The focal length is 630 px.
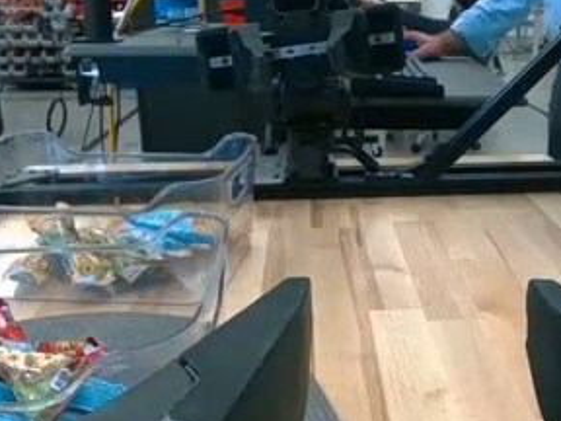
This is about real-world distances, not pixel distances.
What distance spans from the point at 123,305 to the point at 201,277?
0.056 meters

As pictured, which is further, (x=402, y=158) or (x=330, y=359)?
(x=402, y=158)

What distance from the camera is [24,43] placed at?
3938mm

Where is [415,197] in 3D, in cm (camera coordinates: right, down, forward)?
(13.0, -1.2, 58.9)

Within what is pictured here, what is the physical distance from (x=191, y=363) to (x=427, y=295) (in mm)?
370

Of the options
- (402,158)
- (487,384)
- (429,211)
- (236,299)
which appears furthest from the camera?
(402,158)

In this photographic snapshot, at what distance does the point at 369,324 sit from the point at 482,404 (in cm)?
9.4

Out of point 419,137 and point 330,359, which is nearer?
point 330,359

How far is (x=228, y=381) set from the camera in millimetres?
70

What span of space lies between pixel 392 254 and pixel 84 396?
0.803 ft

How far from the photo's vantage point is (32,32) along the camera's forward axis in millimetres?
3920

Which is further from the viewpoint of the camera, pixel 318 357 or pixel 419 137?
pixel 419 137

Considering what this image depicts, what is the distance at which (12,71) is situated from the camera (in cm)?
400.3

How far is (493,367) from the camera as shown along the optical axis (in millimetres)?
351

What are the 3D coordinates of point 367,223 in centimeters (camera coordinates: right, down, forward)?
(7.6, 1.1, 53.8)

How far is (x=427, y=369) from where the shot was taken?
35.4 cm

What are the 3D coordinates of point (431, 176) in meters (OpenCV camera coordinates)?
(0.156, -0.035, 0.635)

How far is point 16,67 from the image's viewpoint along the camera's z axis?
3995mm

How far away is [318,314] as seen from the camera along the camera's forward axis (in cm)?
41.4

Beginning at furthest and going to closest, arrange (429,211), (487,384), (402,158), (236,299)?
(402,158) > (429,211) > (236,299) > (487,384)

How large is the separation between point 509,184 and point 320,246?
22.8cm

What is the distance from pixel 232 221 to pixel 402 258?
15.7 cm

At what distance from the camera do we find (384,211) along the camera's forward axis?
558 millimetres
